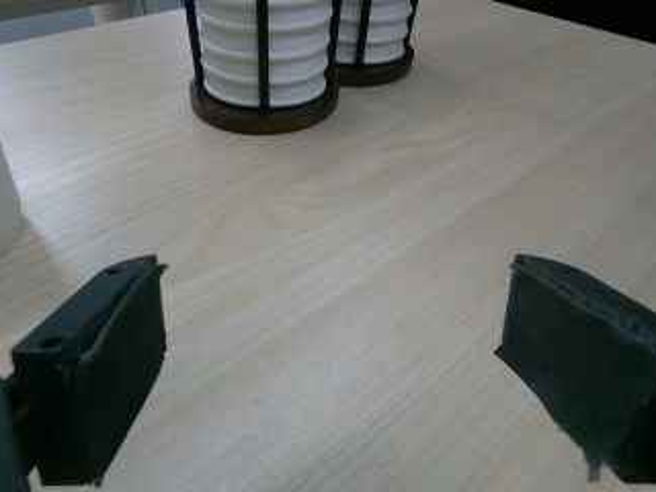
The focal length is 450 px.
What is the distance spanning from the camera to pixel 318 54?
283mm

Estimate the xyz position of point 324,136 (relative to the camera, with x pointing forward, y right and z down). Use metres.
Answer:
(0.289, -0.002, -0.071)

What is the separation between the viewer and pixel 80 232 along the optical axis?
0.687 ft

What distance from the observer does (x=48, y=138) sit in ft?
0.882

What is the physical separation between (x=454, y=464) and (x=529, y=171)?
7.51 inches

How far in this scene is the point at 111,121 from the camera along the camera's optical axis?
28.8 centimetres

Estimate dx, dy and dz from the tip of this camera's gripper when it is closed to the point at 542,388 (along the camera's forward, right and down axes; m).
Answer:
(-0.025, 0.039, 0.020)

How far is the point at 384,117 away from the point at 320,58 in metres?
0.060

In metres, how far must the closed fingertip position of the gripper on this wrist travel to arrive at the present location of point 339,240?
0.104

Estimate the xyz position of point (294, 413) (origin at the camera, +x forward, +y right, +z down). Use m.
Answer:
(0.152, -0.012, 0.058)

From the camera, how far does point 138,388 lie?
3.21 inches

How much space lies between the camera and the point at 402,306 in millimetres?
191

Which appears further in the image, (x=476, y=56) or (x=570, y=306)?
(x=476, y=56)

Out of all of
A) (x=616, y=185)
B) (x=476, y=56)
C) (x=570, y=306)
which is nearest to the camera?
(x=570, y=306)

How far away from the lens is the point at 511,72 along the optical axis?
0.384m

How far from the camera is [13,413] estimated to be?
55mm

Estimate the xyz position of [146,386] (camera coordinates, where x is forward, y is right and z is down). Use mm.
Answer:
(86, -36, 28)

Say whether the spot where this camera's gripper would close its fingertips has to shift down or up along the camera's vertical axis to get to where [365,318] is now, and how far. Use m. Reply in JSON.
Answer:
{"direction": "down", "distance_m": 0.022}

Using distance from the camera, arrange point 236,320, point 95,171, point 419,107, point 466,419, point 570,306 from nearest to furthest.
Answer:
point 570,306 < point 466,419 < point 236,320 < point 95,171 < point 419,107

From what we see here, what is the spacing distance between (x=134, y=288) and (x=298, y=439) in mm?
91

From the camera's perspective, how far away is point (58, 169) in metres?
0.246

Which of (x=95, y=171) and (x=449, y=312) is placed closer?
(x=449, y=312)

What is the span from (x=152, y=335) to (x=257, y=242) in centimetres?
12.6

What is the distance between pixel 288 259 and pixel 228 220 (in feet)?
0.134

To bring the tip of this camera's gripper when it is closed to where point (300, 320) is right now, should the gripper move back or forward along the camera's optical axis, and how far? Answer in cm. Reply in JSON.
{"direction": "forward", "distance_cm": 6.7}

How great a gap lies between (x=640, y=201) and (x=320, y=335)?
8.05 inches

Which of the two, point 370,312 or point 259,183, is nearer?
point 370,312
